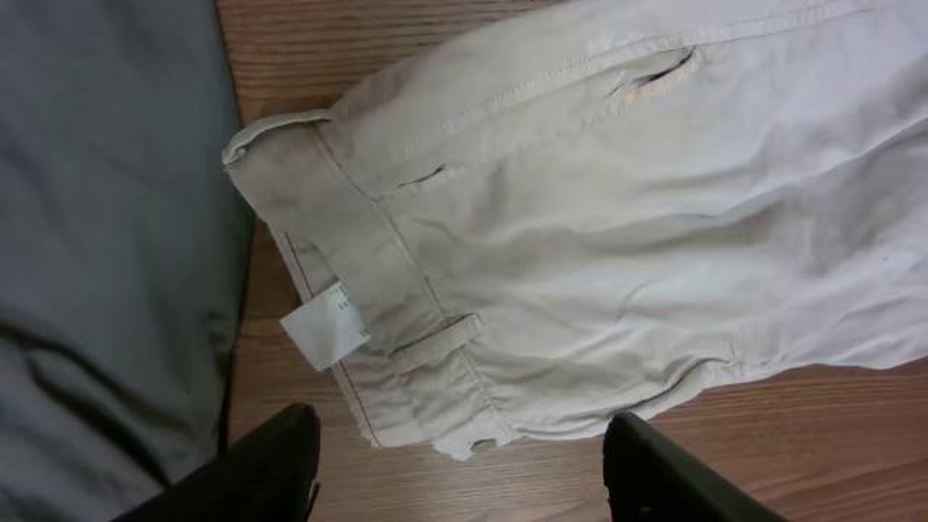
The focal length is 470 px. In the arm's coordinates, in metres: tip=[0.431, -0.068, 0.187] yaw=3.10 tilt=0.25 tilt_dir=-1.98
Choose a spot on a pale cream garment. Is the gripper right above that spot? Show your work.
Pale cream garment: pixel (603, 197)
Spot straight below the gripper: (434, 251)
Error right in the image ≈ 0.095 m
Error up in the image ≈ 0.032 m
Image right, in the arm's axes = (cos(yaw), sin(yaw)) = (cos(3.10), sin(3.10)) = (-0.999, 0.042)
Image up, in the arm's axes = (-sin(yaw), cos(yaw)) = (-0.042, -0.999)
Move = error right × image right + error up × image up = 0.095 × (-0.999, 0.042) + 0.032 × (-0.042, -0.999) = (-0.096, -0.028) m
New position = tip + move = (0.431, -0.068) + (-0.096, -0.028) = (0.335, -0.096) m
Distance to move = √((-0.096)² + (-0.028)²) = 0.100 m
Lined up (within 0.02 m)? 0.100 ≥ 0.02, so no
